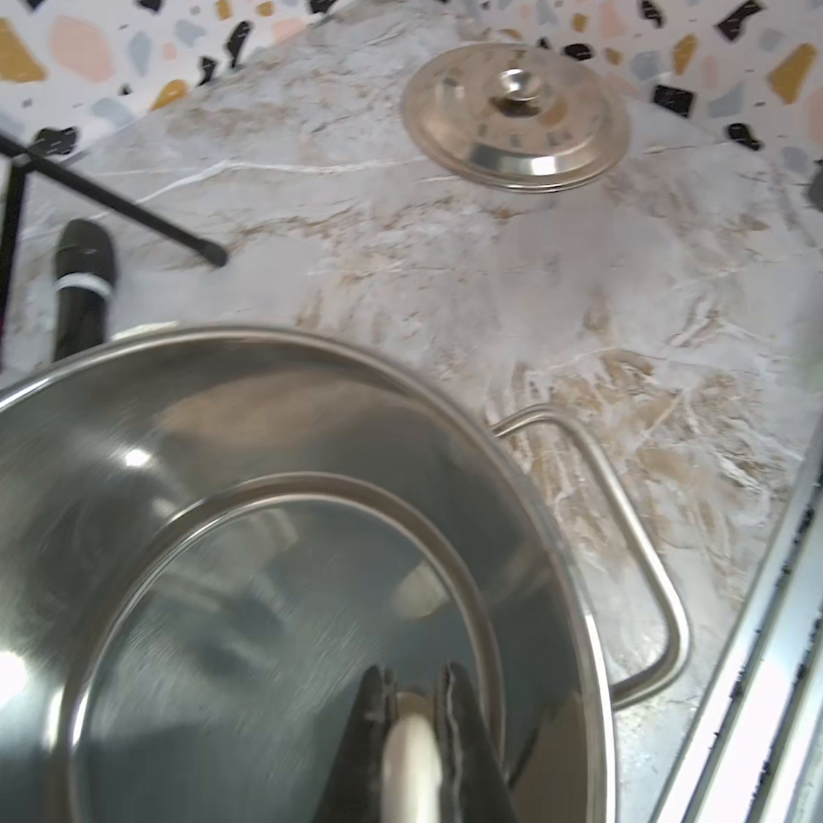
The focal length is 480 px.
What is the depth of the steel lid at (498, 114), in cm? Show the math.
Real size ≈ 26.5 cm
Opposite edges: (403, 101), (629, 133)
Size in pixels = √((629 − 403)² + (133 − 101)²) = 228 px
Depth = focal length × real size / size in pixels = 480 × 26.5 / 228 = 55.8 cm
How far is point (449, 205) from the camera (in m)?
0.492
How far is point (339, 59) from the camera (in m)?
0.600
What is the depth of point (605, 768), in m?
0.140
